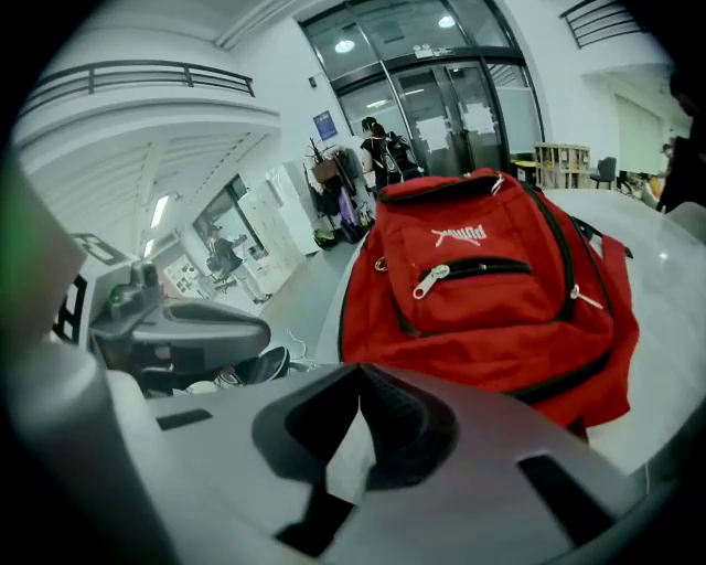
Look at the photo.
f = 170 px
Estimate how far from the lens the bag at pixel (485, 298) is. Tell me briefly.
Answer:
0.13 m.
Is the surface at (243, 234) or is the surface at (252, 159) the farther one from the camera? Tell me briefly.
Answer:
Looks like the surface at (243, 234).
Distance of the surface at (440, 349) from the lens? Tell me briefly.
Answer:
0.13 m.
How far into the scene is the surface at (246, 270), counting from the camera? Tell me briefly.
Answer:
2.79 m or so.
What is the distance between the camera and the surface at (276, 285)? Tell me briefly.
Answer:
Somewhere near 2.83 m.
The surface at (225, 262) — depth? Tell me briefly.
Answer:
About 2.82 m.
